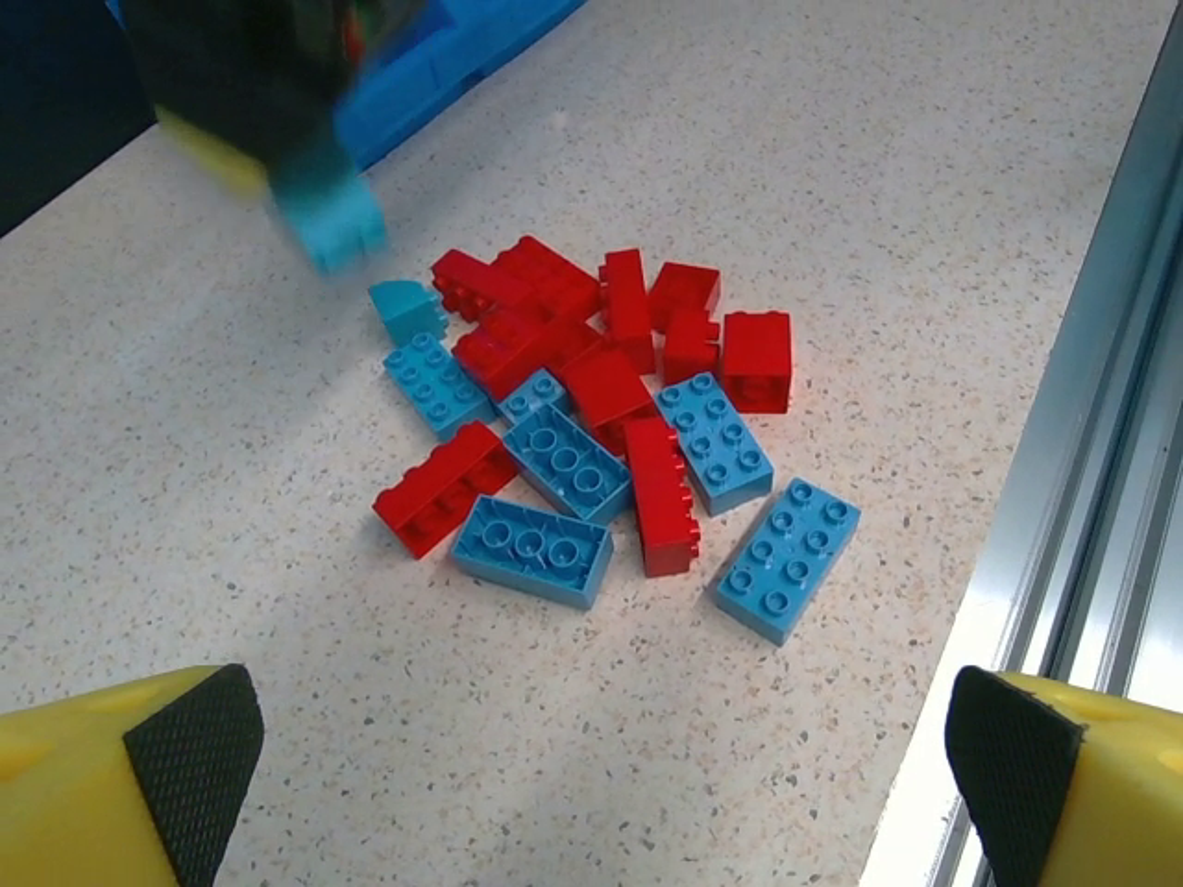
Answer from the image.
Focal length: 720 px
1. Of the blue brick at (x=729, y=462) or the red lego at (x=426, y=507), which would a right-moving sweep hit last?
The blue brick.
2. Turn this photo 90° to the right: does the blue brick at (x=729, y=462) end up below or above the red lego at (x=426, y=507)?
Below.
